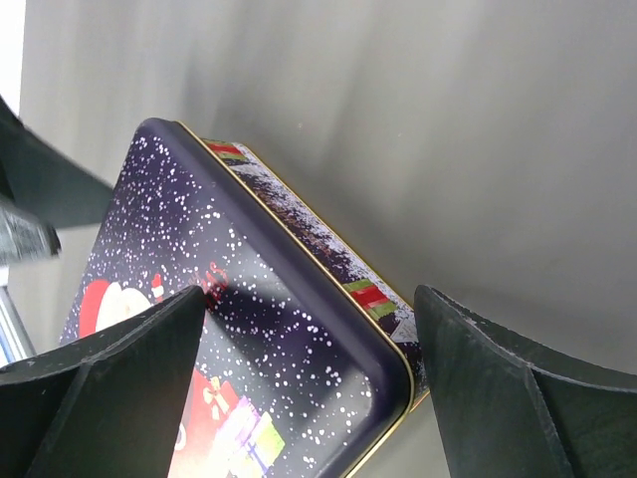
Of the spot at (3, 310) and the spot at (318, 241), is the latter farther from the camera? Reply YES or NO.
NO.
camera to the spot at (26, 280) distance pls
Close to 54.8 centimetres.
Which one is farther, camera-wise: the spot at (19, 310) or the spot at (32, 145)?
It's the spot at (19, 310).
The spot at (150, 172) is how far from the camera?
17.4 centimetres from the camera.
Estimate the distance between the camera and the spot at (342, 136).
Roughly 17.9 centimetres from the viewpoint.
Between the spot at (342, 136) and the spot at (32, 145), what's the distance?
Approximately 17.1 centimetres.
